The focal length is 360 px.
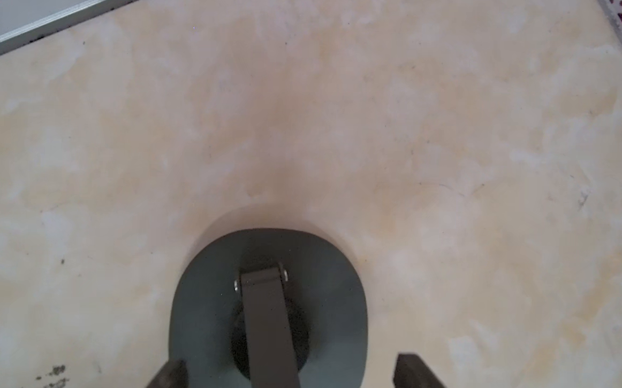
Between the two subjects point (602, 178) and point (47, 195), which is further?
point (602, 178)

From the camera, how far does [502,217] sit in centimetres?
17.0

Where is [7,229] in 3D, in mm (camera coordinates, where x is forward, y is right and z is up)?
(152, -134, -15)

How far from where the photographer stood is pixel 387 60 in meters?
0.17

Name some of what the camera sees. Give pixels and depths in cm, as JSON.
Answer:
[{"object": "empty stand", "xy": [205, 313], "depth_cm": 14.6}]

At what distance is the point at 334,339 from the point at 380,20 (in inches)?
5.54

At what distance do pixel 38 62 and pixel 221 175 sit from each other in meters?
0.10

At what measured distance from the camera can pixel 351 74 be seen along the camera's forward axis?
0.17 m

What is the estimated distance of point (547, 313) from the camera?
6.58 inches

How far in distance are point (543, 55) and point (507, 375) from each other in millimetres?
141

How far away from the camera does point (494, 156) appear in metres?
0.17

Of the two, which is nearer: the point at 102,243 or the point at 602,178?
the point at 102,243

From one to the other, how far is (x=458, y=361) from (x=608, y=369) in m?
0.07

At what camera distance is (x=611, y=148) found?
7.02 inches

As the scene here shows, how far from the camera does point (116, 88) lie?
0.16 m

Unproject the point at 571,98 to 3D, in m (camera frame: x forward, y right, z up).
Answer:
(0.180, 0.125, 0.044)

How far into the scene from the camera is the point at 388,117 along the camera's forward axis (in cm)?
17.1

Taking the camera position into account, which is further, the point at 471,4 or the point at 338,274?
the point at 471,4
